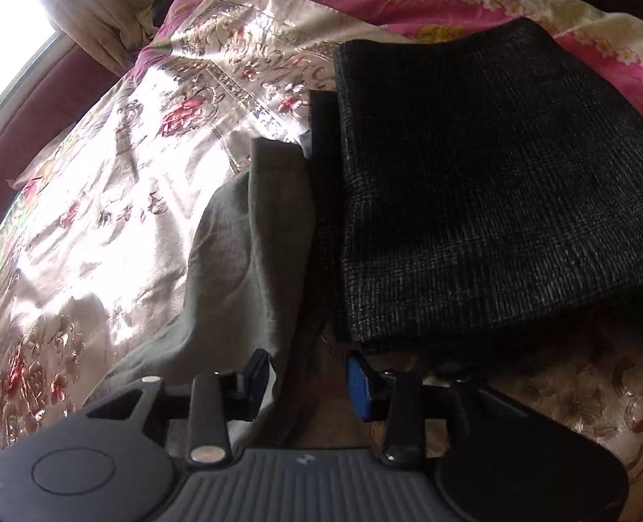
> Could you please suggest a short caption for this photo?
Gripper over cloth on floral fabric
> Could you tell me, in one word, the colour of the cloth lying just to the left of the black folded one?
Grey
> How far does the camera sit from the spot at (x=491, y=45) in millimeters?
Approx. 172 millimeters.
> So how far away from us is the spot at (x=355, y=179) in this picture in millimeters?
Approx. 156 millimeters.
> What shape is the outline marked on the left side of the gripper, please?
A rounded oval
